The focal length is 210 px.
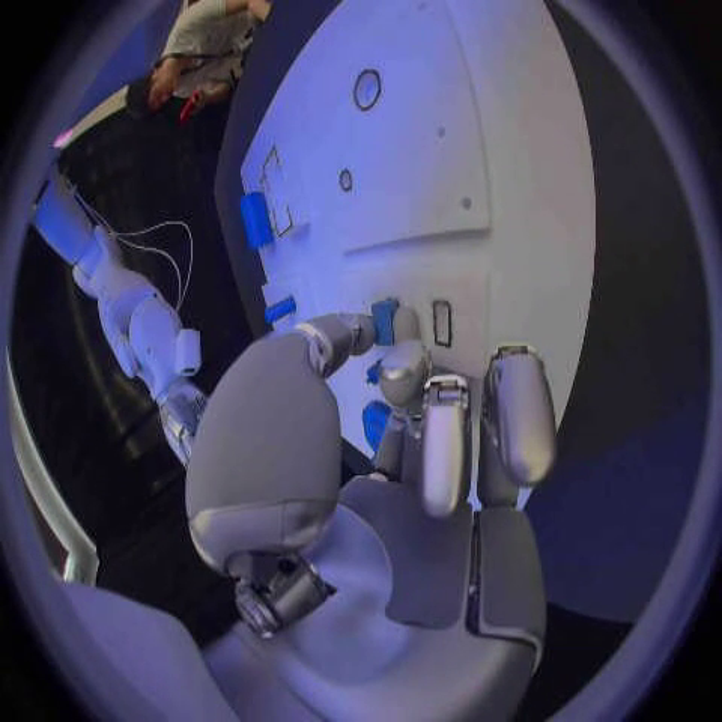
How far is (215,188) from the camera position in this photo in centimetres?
40.9

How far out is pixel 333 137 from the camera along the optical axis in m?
0.108

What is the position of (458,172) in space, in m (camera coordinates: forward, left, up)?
(0.072, -0.045, 0.071)

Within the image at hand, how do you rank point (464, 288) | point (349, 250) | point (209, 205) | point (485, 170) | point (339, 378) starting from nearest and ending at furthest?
1. point (485, 170)
2. point (464, 288)
3. point (349, 250)
4. point (339, 378)
5. point (209, 205)

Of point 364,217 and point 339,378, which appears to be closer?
point 364,217

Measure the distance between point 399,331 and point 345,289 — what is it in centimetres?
7.1

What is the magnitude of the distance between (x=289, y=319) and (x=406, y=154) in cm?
22.2

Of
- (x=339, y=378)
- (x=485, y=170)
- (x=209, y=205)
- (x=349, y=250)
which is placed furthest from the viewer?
(x=209, y=205)

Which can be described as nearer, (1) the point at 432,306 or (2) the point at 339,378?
(1) the point at 432,306

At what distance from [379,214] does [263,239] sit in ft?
0.597

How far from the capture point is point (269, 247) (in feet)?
0.842

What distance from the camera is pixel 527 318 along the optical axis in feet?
0.269

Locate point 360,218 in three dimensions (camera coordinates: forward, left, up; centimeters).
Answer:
(12.3, 0.1, 7.7)

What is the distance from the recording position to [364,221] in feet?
0.400

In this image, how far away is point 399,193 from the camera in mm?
97

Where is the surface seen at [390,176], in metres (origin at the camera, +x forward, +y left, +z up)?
(0.096, -0.016, 0.084)

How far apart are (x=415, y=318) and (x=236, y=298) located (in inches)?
24.48

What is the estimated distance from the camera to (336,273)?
17.2 cm

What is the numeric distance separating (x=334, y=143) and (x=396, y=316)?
0.109m

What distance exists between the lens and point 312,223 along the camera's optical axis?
17.0 centimetres

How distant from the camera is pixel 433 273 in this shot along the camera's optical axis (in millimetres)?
105

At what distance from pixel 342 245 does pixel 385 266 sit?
0.041 meters

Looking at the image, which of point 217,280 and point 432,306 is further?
point 217,280
